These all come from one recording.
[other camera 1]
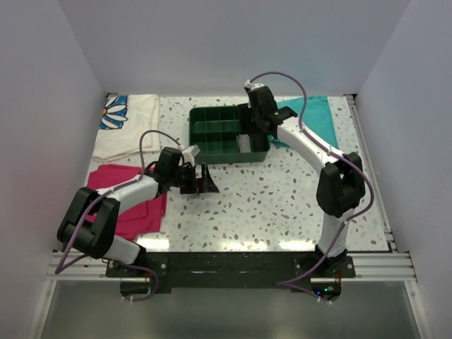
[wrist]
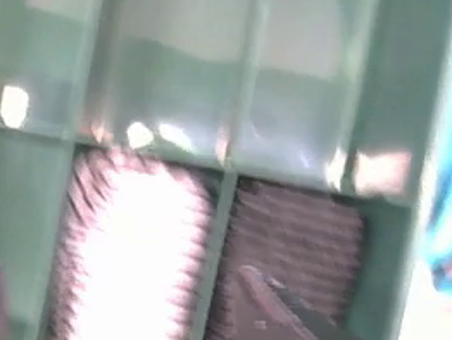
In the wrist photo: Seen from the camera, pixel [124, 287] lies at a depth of 0.246 m.
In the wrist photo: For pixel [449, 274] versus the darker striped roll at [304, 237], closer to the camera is the darker striped roll at [304, 237].
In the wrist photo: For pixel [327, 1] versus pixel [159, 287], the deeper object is pixel [327, 1].
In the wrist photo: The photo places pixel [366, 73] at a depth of 0.309 m.
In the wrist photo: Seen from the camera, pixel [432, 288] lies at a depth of 0.317 m.
